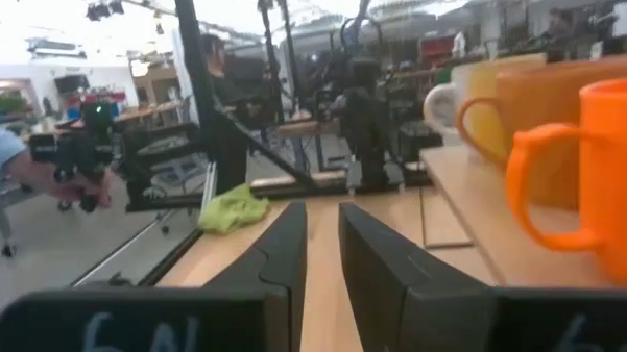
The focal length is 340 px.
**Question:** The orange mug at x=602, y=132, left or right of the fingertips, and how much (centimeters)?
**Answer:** Right by 12 centimeters

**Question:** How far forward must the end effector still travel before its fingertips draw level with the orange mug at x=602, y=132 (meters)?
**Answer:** ~0.04 meters

